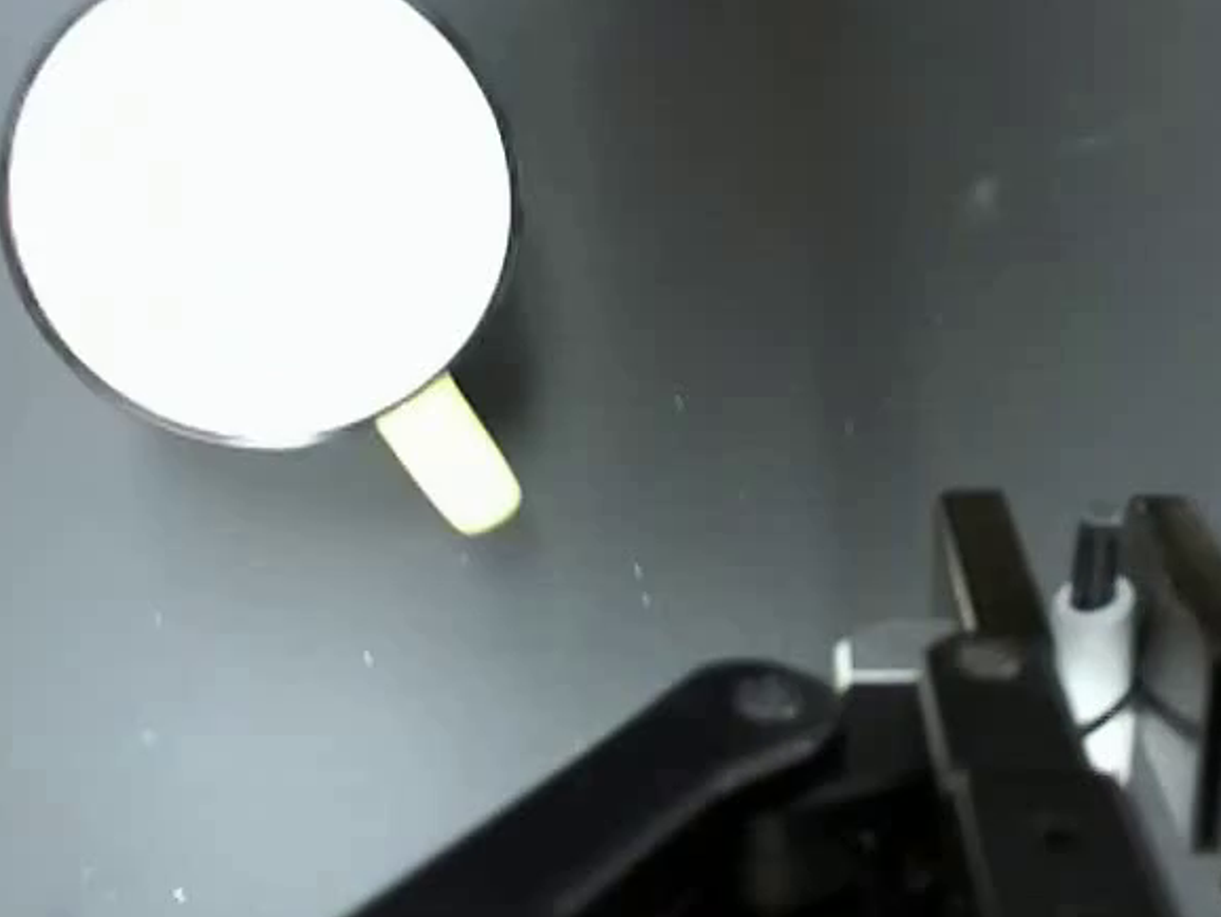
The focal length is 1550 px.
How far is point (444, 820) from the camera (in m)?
0.390
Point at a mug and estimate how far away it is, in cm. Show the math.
Position in the image: (258, 197)
Opposite edges: (13, 111), (503, 283)
Size in the image = √((503 - 13)² + (283 - 111)²) = 519 px
Actual size ≈ 9.5 cm
Distance = focal length · actual size / size in the image = 1550 · 9.5 / 519 = 28.4 cm
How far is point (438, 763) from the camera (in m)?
0.389
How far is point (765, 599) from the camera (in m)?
0.406
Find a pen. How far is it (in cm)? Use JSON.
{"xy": [1095, 645], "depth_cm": 15.9}
